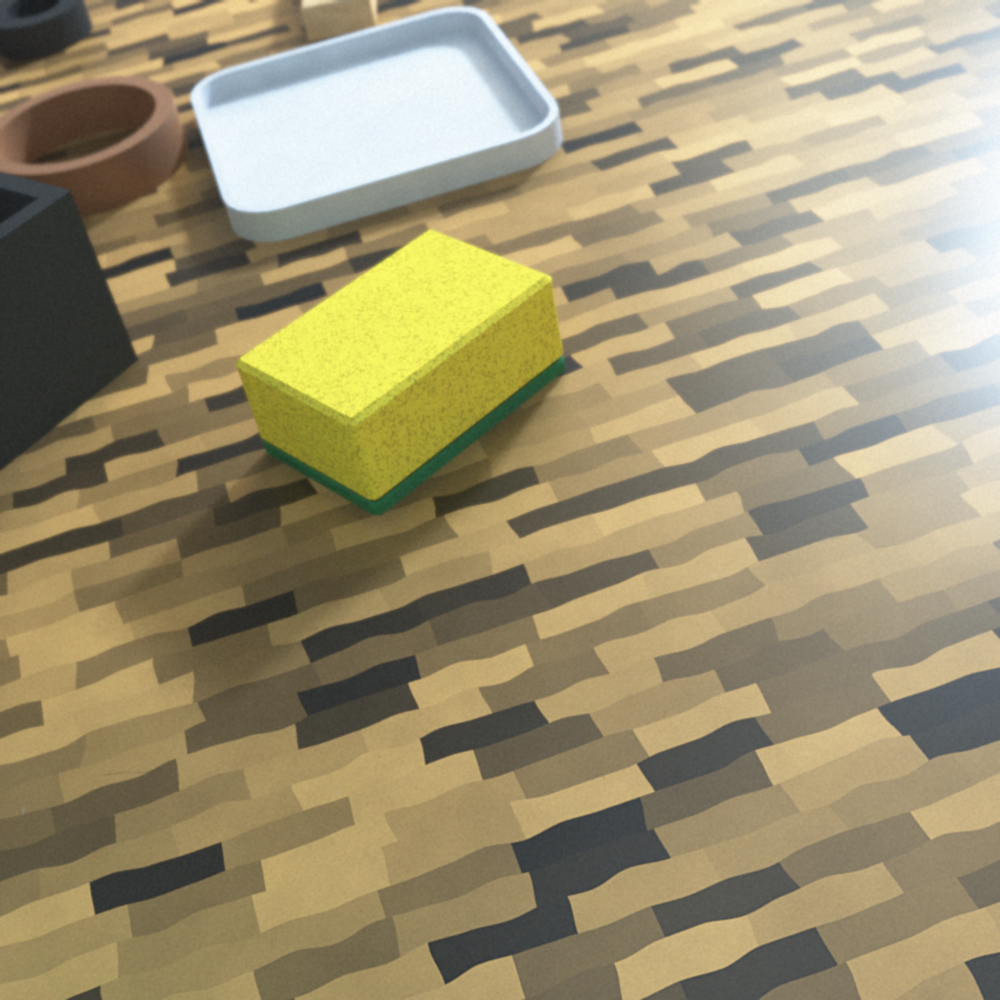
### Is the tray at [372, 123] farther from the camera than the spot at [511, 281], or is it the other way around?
the tray at [372, 123]

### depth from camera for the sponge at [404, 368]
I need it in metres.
~0.461 m

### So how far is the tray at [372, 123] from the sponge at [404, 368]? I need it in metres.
~0.252 m

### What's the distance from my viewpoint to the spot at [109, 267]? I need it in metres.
~0.619 m

